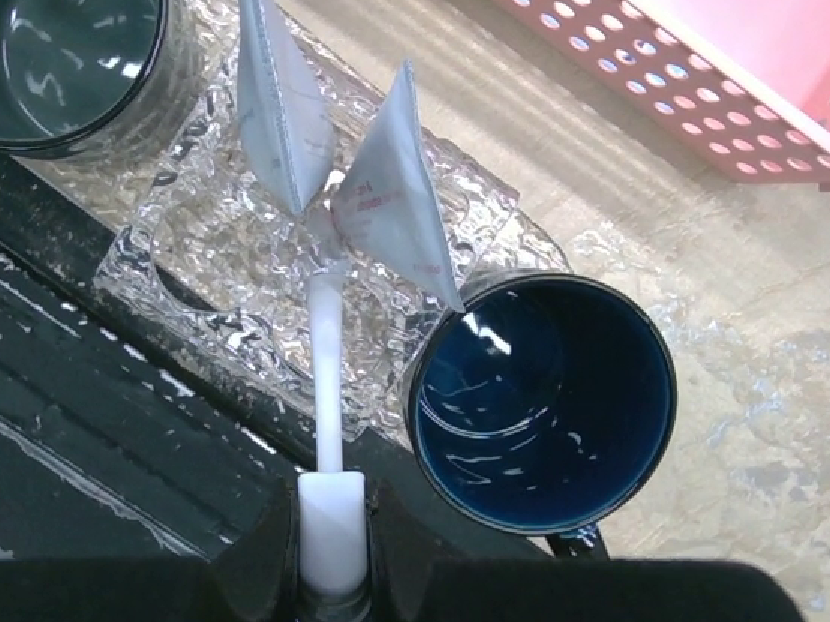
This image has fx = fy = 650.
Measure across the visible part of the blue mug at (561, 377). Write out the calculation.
True size ≈ 8.8 cm
Opposite edges: (461, 512), (622, 296)
Size in the image = √((622 - 461)² + (512 - 296)²) = 269 px
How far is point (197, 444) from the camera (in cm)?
29.6
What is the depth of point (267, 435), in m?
0.300
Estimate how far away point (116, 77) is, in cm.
25.9
